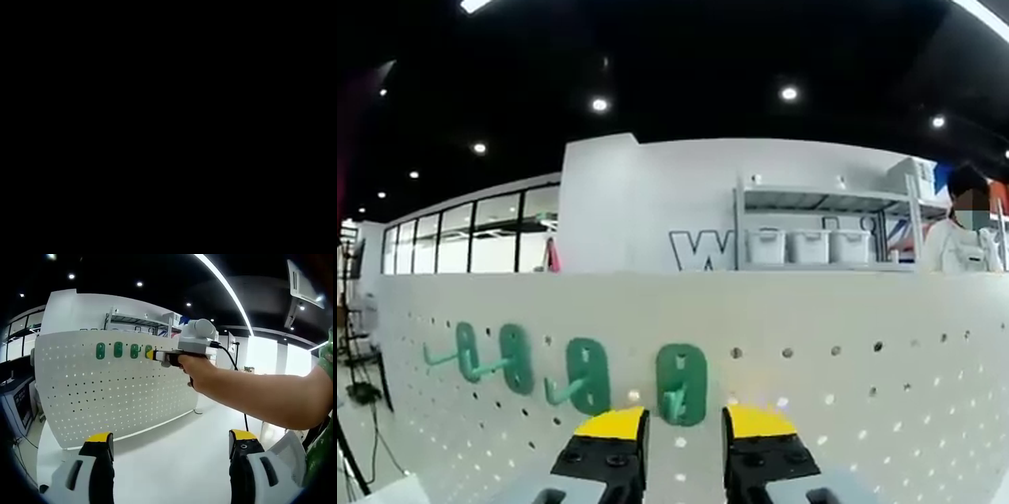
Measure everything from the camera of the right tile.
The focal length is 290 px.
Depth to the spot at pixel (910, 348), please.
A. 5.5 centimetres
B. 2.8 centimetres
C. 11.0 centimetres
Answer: C
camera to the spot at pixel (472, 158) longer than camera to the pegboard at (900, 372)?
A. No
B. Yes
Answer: B
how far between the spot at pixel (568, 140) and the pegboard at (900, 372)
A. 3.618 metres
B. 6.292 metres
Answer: A
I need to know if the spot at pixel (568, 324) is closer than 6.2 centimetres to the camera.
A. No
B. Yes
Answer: A
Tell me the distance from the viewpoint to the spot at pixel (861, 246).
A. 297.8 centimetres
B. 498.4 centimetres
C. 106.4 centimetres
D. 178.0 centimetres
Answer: D
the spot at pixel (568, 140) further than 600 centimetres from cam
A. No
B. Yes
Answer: A
